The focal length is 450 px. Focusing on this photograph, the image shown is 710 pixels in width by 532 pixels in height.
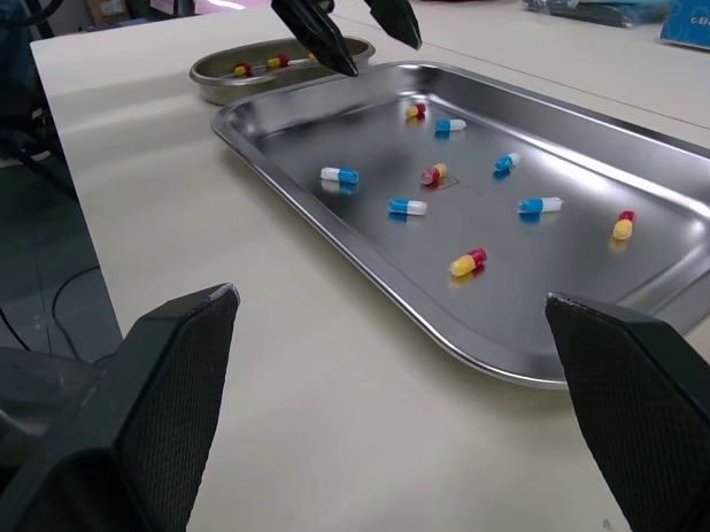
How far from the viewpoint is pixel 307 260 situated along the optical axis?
233 millimetres

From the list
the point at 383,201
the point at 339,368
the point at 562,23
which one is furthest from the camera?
the point at 562,23

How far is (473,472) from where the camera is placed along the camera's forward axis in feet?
0.470

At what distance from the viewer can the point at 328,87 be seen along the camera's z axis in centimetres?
36.1

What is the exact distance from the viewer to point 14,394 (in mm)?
317

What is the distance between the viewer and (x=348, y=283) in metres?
0.218

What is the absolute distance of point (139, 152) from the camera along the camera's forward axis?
34.2cm

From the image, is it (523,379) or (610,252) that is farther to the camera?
(610,252)

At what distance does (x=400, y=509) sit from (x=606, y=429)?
0.266 feet

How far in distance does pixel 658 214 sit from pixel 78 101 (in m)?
0.495

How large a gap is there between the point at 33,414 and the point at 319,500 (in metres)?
0.281

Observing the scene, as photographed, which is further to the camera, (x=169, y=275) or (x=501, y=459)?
(x=169, y=275)

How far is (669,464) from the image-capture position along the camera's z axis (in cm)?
6.2

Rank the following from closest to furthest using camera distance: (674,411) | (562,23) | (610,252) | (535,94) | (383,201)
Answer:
(674,411) < (610,252) < (383,201) < (535,94) < (562,23)

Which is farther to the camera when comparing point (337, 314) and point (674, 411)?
point (337, 314)

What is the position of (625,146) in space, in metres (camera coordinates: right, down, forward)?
(0.167, -0.074, 0.273)

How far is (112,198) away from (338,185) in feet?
0.483

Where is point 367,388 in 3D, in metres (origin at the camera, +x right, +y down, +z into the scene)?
(0.005, 0.047, 0.171)

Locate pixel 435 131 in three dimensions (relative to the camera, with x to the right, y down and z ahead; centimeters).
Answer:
(6.2, -10.2, 34.2)

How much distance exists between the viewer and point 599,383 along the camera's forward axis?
0.262 ft

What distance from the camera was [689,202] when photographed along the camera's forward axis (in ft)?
0.824

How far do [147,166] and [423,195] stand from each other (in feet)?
0.654

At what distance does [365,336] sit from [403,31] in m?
0.266
